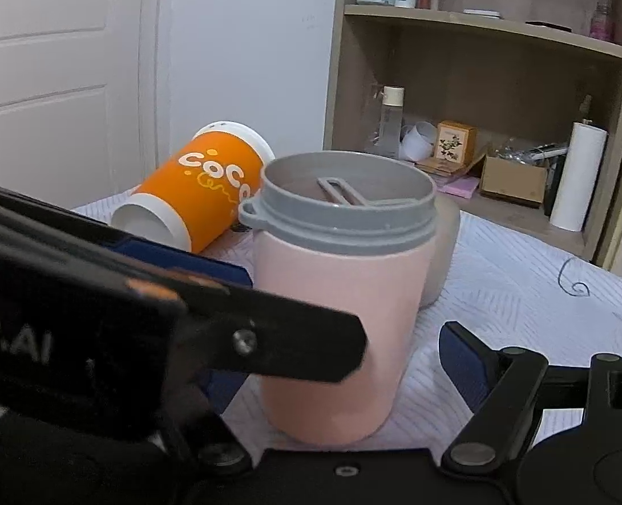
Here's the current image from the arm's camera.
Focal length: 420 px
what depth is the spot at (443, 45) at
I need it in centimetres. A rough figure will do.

The depth is 80 centimetres.

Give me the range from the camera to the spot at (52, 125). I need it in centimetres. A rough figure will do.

It's 107 centimetres away.

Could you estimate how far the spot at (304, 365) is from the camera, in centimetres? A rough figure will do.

I'd estimate 9 centimetres.

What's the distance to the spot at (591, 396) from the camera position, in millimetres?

It's roughly 66 millimetres from the lens.

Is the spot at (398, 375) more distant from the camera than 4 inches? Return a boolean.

true

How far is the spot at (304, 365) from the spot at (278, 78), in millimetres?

~1189 millimetres

